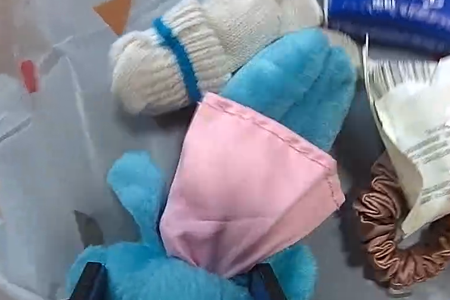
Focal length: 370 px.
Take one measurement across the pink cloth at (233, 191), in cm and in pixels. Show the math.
Physical size ≈ 5.4 cm
Edge pixels: (177, 168), (317, 225)
Size in pixels = √((317 - 177)² + (225 - 168)²) = 151 px
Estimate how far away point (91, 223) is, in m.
0.173
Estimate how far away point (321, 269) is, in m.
0.153
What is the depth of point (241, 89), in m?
0.131
